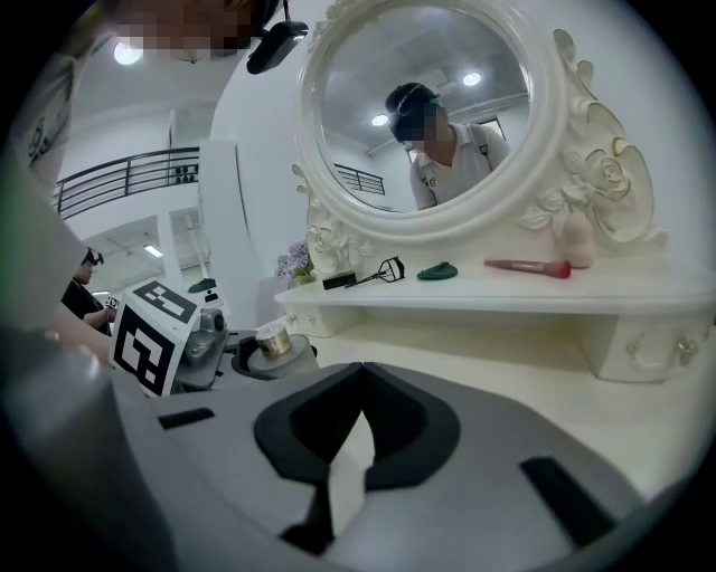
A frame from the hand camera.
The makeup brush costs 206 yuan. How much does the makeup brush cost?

The makeup brush costs 206 yuan.

does the camera sit more than 50 centimetres from the eyelash curler located at <384, 273>
True or false?

false

Give the depth of the point located at <503, 293> relative to the camera.

Roughly 12.0 centimetres.

Could you check which is nearer to the camera, the spot at <242, 381> or the spot at <344, 248>?

The spot at <242, 381> is closer.

Which is more close to camera, the point located at <271, 343> or the spot at <227, 305>?

The point located at <271, 343> is closer to the camera.

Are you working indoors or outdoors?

Indoors

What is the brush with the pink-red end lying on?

The white raised shelf

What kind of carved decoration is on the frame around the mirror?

Roses and leaves

